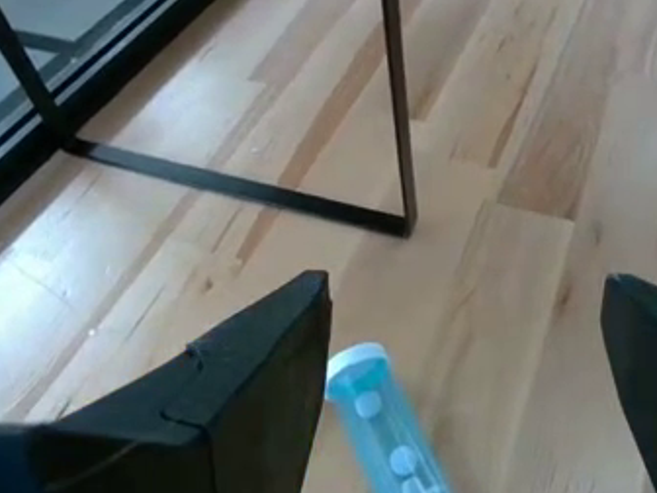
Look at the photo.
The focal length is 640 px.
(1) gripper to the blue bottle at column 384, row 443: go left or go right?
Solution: Left.
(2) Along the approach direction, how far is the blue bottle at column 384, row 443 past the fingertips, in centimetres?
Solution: 7.3 cm.
